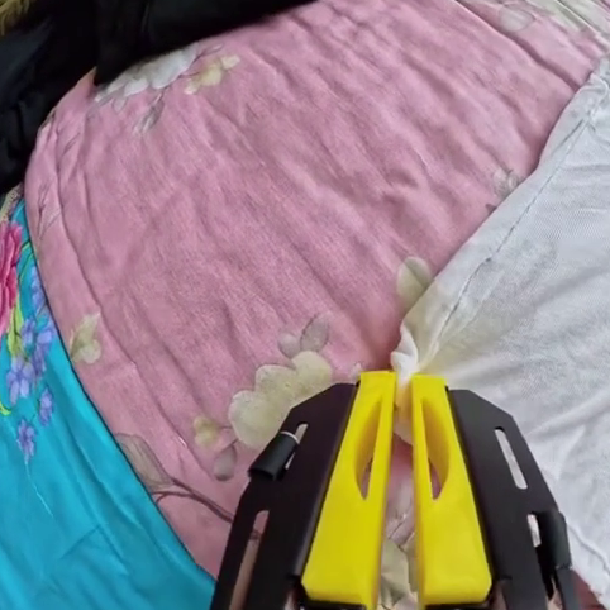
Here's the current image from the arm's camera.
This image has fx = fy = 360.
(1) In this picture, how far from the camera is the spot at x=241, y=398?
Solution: Approx. 0.186 m.
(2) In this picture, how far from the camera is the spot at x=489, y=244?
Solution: Approx. 0.167 m.
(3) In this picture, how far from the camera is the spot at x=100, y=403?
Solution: Approx. 0.211 m.
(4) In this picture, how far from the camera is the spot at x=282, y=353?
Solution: Approx. 0.185 m.
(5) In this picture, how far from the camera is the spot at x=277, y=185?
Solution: Approx. 0.206 m.
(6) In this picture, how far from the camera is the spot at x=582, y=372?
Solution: Approx. 0.147 m.
